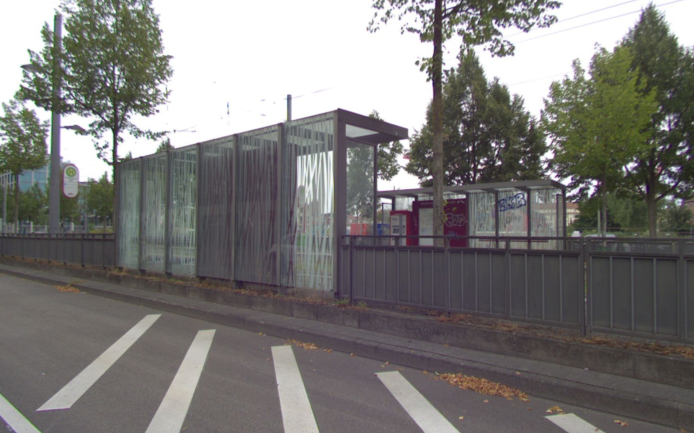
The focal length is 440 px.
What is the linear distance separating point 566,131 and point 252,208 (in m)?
11.6

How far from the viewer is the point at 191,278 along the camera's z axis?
27.9 feet

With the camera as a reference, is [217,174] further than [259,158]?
Yes

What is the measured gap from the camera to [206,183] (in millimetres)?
8573

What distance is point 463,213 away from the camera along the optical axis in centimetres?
1801

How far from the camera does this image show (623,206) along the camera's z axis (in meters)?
73.5

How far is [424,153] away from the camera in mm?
30539

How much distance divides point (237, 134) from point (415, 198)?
12.9 metres

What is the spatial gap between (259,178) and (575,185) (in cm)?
2342

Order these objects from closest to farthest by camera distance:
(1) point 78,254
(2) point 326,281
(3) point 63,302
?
(2) point 326,281, (3) point 63,302, (1) point 78,254

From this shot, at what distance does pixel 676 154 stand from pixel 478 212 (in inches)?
450

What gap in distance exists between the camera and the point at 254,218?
7.58 m

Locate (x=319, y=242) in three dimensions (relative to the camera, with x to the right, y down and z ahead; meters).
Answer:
(-0.40, 0.37, 6.38)

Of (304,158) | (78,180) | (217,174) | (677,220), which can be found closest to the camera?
(304,158)

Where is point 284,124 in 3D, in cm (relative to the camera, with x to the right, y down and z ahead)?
(-99, -142, 700)

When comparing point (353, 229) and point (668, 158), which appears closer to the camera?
point (353, 229)

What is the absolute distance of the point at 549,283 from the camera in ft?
14.5

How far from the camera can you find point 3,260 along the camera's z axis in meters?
16.8

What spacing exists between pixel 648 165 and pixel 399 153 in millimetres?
14171

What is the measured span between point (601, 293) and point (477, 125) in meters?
29.8

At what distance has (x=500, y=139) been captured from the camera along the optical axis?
2736cm

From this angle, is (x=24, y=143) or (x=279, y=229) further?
(x=24, y=143)

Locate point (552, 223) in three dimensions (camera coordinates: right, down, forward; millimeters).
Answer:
(7425, 234, 16195)
